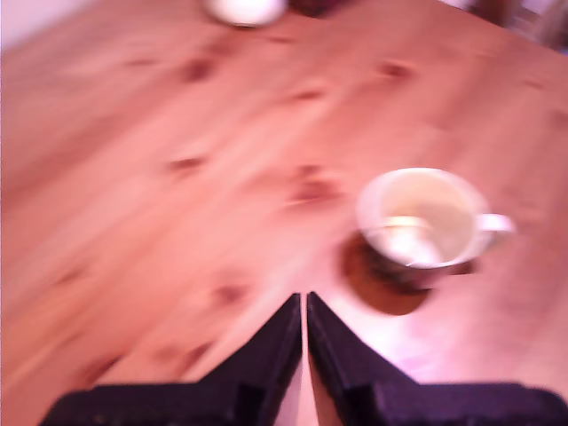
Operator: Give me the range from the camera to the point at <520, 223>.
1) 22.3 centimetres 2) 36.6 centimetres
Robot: 2
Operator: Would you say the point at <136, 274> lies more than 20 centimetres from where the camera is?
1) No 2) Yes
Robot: 2
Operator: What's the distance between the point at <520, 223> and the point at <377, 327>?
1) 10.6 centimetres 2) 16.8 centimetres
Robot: 2
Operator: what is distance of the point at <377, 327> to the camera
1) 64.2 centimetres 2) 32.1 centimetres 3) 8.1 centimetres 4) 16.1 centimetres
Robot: 2
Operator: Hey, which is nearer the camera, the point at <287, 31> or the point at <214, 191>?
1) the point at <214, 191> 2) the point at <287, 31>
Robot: 1
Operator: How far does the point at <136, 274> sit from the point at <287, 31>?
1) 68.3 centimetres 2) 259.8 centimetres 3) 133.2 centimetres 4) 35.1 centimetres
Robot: 4
